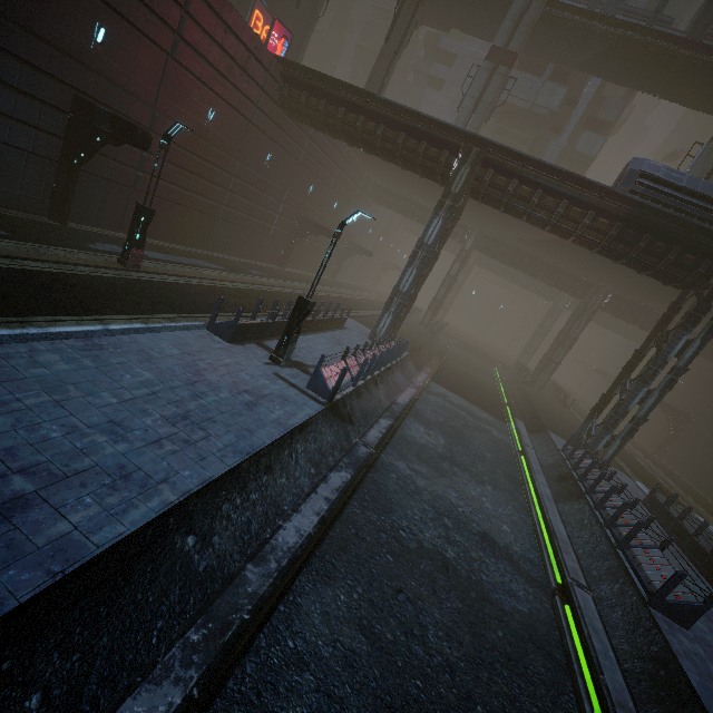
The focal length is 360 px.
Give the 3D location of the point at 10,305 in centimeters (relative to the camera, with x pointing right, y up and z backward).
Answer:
(-797, 117, -821)

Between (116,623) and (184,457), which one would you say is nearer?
(116,623)

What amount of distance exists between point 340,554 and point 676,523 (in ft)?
52.8

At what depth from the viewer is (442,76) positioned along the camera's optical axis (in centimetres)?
4369

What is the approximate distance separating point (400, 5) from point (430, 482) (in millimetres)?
29877

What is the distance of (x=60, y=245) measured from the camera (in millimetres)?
12875

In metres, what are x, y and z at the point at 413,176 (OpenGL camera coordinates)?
(4.95, 15.51, -30.73)

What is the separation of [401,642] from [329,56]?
2856 inches

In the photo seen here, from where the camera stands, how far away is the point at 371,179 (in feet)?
129

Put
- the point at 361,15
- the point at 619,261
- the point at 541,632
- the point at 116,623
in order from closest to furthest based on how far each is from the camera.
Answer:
the point at 116,623, the point at 541,632, the point at 619,261, the point at 361,15

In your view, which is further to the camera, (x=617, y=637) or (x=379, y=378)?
(x=379, y=378)

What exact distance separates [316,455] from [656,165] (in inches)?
781

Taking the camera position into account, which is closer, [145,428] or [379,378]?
[145,428]

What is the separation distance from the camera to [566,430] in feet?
83.7

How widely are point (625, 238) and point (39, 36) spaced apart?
25.1 m

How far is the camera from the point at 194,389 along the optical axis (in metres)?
8.61

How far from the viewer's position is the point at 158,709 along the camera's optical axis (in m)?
3.72

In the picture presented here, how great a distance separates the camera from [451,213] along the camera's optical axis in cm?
1981

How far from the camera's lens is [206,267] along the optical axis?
19.7m

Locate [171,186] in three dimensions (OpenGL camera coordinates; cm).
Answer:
(-993, 909, -1908)

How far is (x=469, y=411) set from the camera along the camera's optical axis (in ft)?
73.5

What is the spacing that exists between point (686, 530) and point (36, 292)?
24.0 meters

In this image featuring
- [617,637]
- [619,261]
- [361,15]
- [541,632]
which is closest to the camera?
[541,632]
